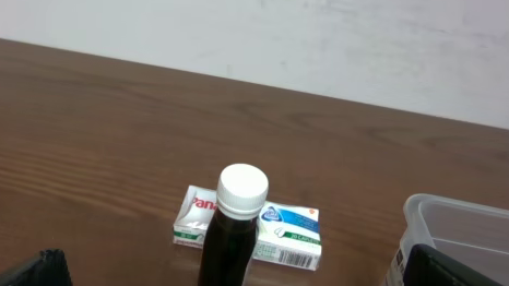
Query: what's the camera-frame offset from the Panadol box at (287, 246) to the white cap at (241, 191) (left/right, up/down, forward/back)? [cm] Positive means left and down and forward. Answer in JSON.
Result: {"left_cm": 3.9, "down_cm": -5.4, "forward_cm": -7.6}
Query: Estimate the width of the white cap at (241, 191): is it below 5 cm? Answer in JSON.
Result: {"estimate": true}
